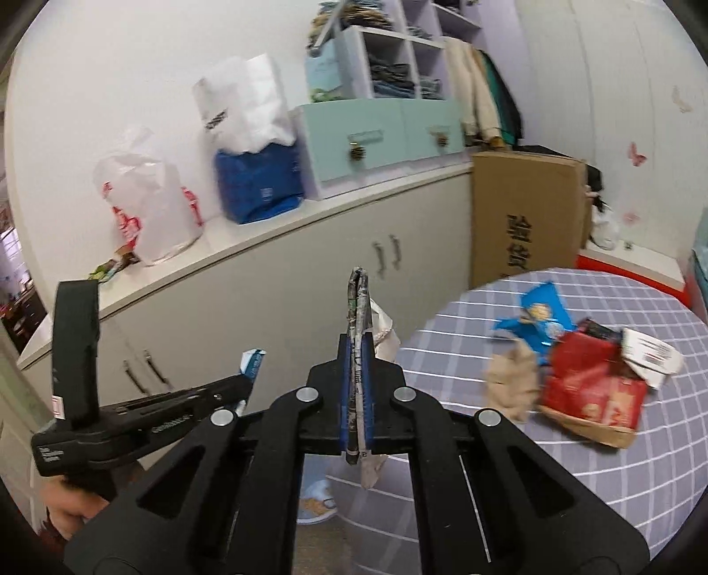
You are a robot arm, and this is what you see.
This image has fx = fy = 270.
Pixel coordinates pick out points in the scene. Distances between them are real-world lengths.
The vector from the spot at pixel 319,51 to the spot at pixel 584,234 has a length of 135.0 centimetres.
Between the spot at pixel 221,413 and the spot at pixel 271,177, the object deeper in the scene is the spot at pixel 271,177.
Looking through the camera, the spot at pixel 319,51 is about 63.6 centimetres away.
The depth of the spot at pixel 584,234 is 95.9 centimetres.
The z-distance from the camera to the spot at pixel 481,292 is 37.0 centimetres.
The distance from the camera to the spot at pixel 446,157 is 102.9 centimetres.
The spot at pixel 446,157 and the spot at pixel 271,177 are 72.9 centimetres apart.
